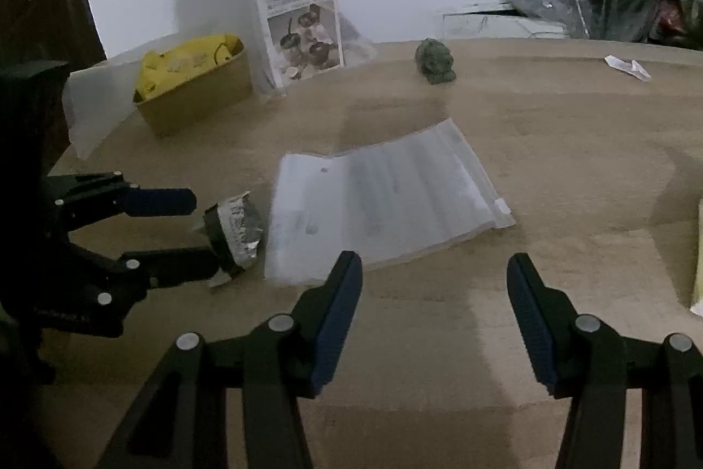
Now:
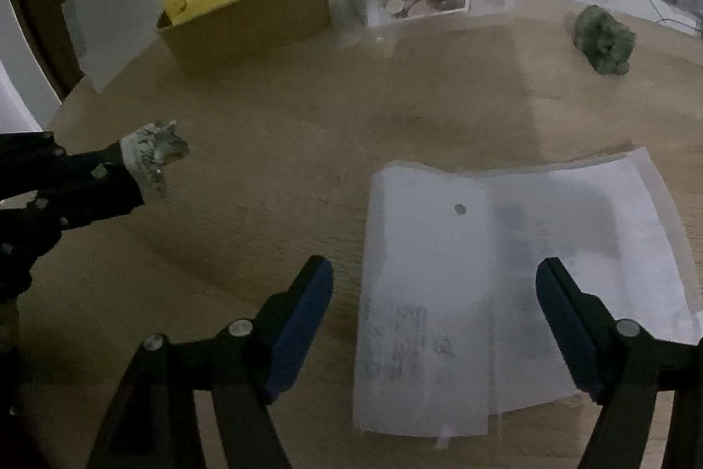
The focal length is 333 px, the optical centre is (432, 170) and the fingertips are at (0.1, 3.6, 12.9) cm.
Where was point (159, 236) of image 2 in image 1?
[152, 227]
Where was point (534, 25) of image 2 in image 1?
[391, 64]
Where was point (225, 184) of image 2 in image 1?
[194, 190]
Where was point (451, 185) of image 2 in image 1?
[321, 159]
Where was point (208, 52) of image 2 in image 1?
[172, 118]
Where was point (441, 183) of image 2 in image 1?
[315, 159]
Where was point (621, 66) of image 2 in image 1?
[447, 75]
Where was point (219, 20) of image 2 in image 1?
[178, 95]
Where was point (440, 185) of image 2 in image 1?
[314, 160]
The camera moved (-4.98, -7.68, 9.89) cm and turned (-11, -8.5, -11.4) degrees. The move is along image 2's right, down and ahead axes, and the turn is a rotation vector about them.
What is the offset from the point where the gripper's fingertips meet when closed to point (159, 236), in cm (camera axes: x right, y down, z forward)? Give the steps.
In image 1: (152, 227)
Lens distortion: too large to triangulate
Depth ~ 14.1 cm
Right of the camera ~ -15.8 cm
Down from the camera ~ 3.8 cm
From the fingertips = (right, down, depth) - fingertips = (-15.8, 3.8, 14.1) - (0.1, 3.6, 12.9) = (-15.9, 0.2, 1.2) cm
Between the fingers? no
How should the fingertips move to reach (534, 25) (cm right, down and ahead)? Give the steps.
In image 1: (391, 64)
Lens distortion: too large to triangulate
Depth ~ 25.8 cm
Right of the camera ~ 8.8 cm
Down from the camera ~ -12.5 cm
From the fingertips = (right, down, depth) - fingertips = (8.8, -12.5, 25.8) - (0.1, 3.6, 12.9) = (8.7, -16.1, 12.9) cm
Between the fingers? no
